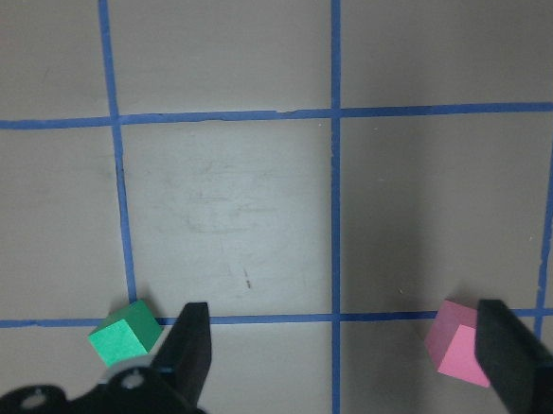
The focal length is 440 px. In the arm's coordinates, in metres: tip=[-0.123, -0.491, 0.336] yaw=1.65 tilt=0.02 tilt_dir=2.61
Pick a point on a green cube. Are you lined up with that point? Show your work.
Green cube: at (127, 335)
Spot straight below the gripper: (323, 179)
Gap right in the image ≈ -0.222 m
Gap up in the image ≈ -0.165 m
Image right, in the arm's axes = (cos(yaw), sin(yaw)) = (cos(1.65), sin(1.65)) = (-0.079, 0.997)
Image up, in the arm's axes = (-sin(yaw), cos(yaw)) = (-0.997, -0.079)
Move = gap right × image right + gap up × image up = -0.222 × (-0.079, 0.997) + (-0.165) × (-0.997, -0.079) = (0.182, -0.208) m
Goal = tip + move = (-0.123, -0.491) + (0.182, -0.208) = (0.059, -0.699) m
Length of the move = √(0.182² + (-0.208)²) = 0.276 m
Lined up (within 0.02 m)? 0.276 ≥ 0.02, so no
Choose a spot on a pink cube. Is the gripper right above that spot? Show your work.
Pink cube: at (451, 337)
Spot straight below the gripper: (323, 179)
Gap right in the image ≈ 0.133 m
Gap up in the image ≈ -0.168 m
Image right, in the arm's axes = (cos(yaw), sin(yaw)) = (cos(1.65), sin(1.65)) = (-0.079, 0.997)
Image up, in the arm's axes = (-sin(yaw), cos(yaw)) = (-0.997, -0.079)
Move = gap right × image right + gap up × image up = 0.133 × (-0.079, 0.997) + (-0.168) × (-0.997, -0.079) = (0.157, 0.146) m
Goal = tip + move = (-0.123, -0.491) + (0.157, 0.146) = (0.034, -0.345) m
Length of the move = √(0.157² + 0.146²) = 0.214 m
Lined up (within 0.02 m)? 0.214 ≥ 0.02, so no
